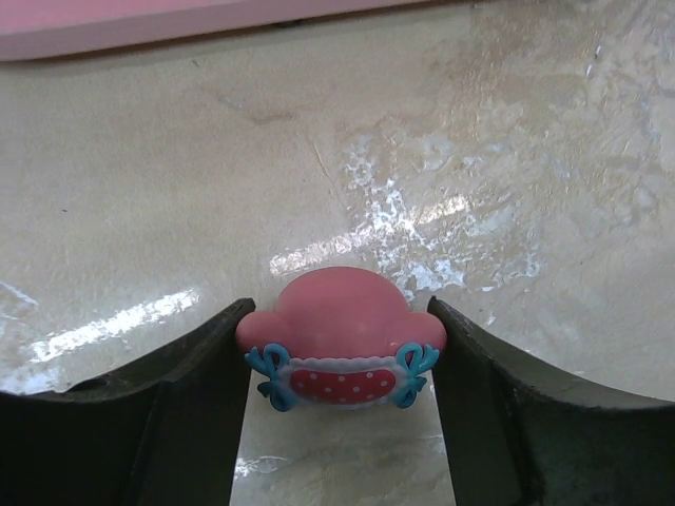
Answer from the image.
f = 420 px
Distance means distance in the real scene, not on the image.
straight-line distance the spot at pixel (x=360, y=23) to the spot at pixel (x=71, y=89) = 12.5 centimetres
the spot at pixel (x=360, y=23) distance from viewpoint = 17.9 centimetres
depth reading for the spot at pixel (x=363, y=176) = 17.2 centimetres
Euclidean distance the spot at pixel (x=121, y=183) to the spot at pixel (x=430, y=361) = 13.9 centimetres
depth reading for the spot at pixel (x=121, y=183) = 16.8 centimetres
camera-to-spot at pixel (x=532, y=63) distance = 18.0 centimetres
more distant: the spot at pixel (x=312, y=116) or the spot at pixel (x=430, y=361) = the spot at pixel (x=312, y=116)
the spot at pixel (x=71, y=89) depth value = 17.1 centimetres
